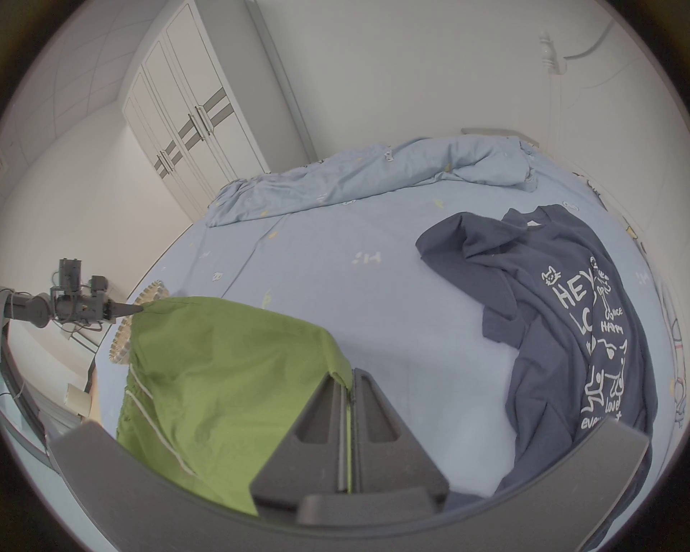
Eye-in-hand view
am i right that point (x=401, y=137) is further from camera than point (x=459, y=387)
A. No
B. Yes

B

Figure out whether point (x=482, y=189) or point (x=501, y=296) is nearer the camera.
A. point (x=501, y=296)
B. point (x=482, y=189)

A

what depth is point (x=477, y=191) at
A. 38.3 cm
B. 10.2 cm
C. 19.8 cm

A

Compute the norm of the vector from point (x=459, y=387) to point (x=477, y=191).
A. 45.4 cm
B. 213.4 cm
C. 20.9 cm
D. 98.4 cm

A

